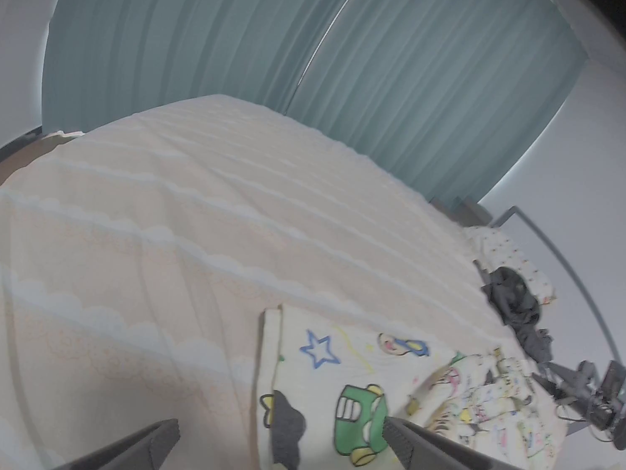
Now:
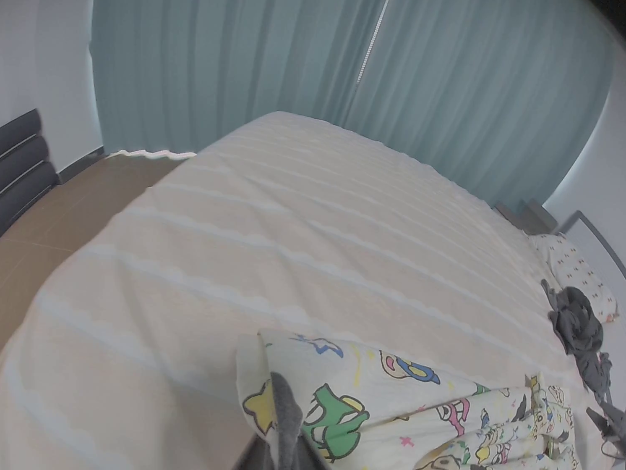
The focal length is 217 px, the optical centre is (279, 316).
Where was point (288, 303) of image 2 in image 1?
[159, 224]
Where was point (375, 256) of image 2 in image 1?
[278, 200]
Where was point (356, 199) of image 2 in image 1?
[271, 159]
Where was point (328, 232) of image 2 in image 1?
[229, 176]
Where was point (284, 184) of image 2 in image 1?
[196, 140]
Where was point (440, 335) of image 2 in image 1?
[350, 274]
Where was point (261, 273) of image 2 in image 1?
[138, 200]
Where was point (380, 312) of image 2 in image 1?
[273, 242]
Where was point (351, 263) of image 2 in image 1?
[247, 201]
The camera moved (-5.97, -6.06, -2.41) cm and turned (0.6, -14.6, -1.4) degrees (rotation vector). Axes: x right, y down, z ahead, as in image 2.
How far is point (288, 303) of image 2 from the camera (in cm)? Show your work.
Match in image 1: (159, 224)
Lens distortion: too large to triangulate
Depth by eye ≈ 19.5 cm
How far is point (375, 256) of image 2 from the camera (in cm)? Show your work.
Match in image 1: (278, 200)
Lens distortion: too large to triangulate
Depth by eye ≈ 26.4 cm
